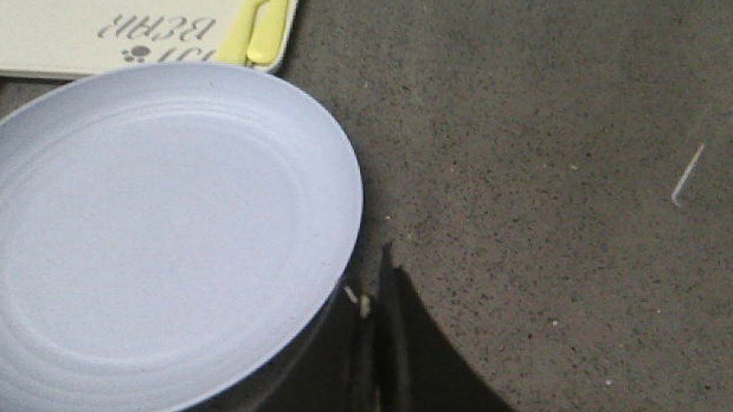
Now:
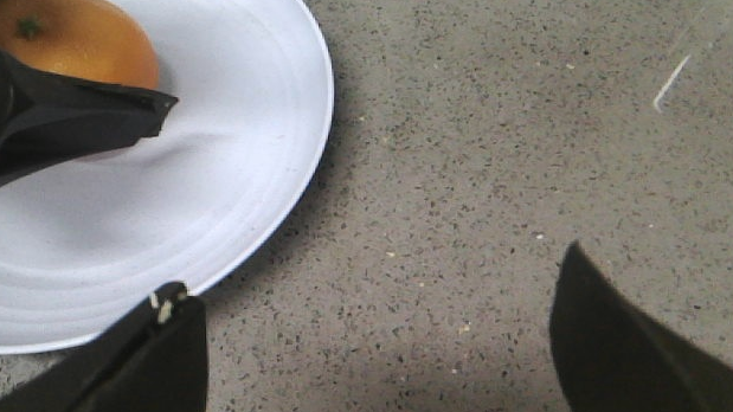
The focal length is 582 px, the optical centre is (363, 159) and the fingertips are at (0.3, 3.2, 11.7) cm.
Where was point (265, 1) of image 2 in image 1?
[303, 120]
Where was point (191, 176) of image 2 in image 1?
[238, 272]
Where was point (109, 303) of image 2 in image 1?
[165, 387]
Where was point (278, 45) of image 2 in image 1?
[314, 156]
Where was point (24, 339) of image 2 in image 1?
out of view
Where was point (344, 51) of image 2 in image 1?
[370, 159]
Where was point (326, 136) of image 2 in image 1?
[356, 235]
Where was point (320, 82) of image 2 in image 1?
[351, 188]
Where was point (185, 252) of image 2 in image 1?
[232, 341]
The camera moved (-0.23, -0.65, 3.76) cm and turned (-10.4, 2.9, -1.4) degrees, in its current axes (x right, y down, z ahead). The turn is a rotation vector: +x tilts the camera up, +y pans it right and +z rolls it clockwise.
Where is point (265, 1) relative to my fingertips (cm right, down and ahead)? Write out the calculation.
Match in image 1: (303, 120)
Lens distortion: small
Without the rotation = (303, 120) rotated by (10.4, -2.9, 1.4) degrees = (273, 9)
Shift in x = 273 - 265 = 8 px, too small to triangulate
Estimated depth ≈ 30.4 cm
Right of the camera = (x - centre x) × depth / focal length = (265 - 363) × 30.4 / 582 = -5.1 cm
Down from the camera = (y - centre y) × depth / focal length = (1 - 159) × 30.4 / 582 = -8.3 cm
Offset = (right, down, depth) - fingertips = (-5.1, -8.3, 30.4) - (0.3, 3.2, 11.7) = (-5.4, -11.5, 18.7) cm
Between the fingers? no
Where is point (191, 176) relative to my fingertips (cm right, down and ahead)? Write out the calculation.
Match in image 1: (238, 272)
Lens distortion: small
Without the rotation = (238, 272) rotated by (10.4, -2.9, 1.4) degrees = (208, 162)
Shift in x = 208 - 191 = 17 px
Pixels from centre = 208 - 363 = -155 px
Depth = (focal length × move right - pixels from centre × move ahead) / shift = (582 × (-0.23) - (-155) × 3.76) / 17 = (-133.86 - (-582.8)) / 17 = 448.94 / 17 = 26.4 cm
Right of the camera = (x - centre x) × depth / focal length = (191 - 363) × 26.4 / 582 = -7.8 cm
Down from the camera = (y - centre y) × depth / focal length = (176 - 159) × 26.4 / 582 = 0.8 cm
Offset = (right, down, depth) - fingertips = (-7.8, 0.8, 26.4) - (0.3, 3.2, 11.7) = (-8.1, -2.4, 14.7) cm
Between the fingers? no
